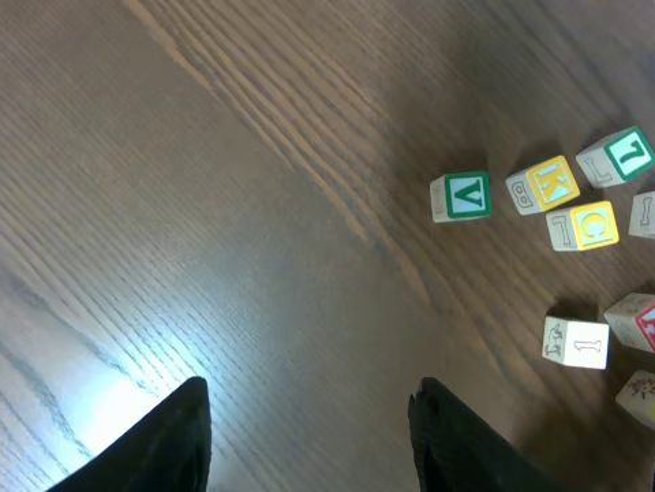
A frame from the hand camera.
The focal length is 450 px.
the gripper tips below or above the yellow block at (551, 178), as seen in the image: below
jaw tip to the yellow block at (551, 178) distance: 0.276 m
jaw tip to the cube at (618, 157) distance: 0.312 m
